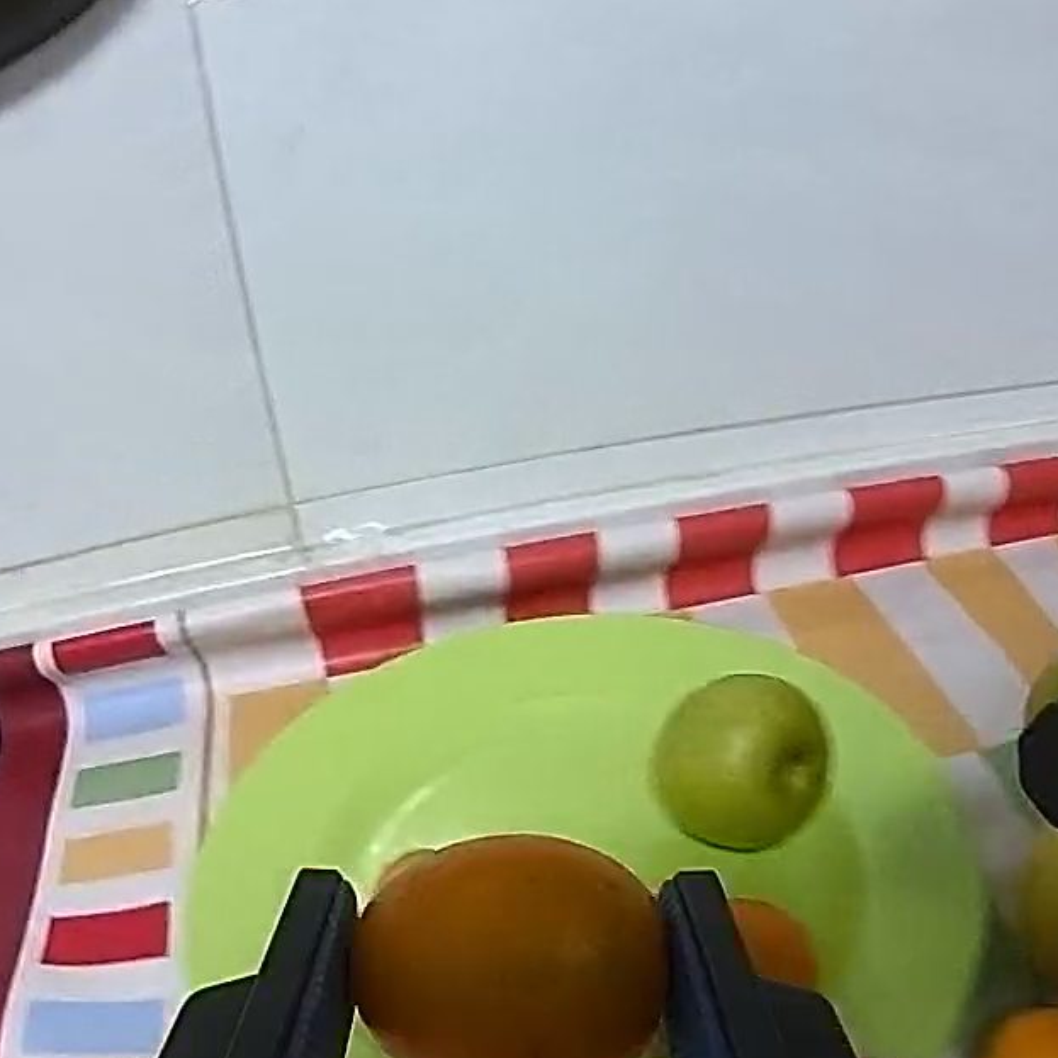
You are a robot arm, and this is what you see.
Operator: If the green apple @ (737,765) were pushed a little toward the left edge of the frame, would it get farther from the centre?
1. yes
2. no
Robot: 2
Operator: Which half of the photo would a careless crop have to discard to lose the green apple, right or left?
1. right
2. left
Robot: 1
